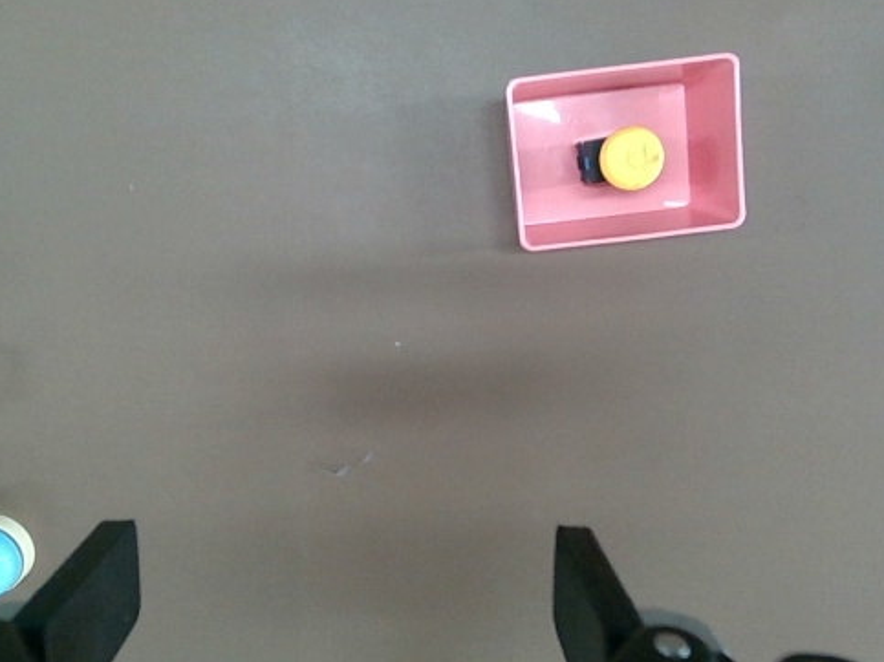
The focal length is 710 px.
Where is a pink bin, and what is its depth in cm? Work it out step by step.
Location: (625, 227)
Opposite edges: (513, 166), (741, 140)
Size in pixels = √((741 - 513)² + (166 - 140)²) = 229 px
Actual size ≈ 14.9 cm
Distance from the camera = focal length · actual size / size in pixels = 710 · 14.9 / 229 = 46.2 cm
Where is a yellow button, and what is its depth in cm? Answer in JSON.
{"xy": [632, 160], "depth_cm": 43.1}
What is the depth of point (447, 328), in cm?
53.5
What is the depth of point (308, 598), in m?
0.58
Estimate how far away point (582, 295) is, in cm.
52.9
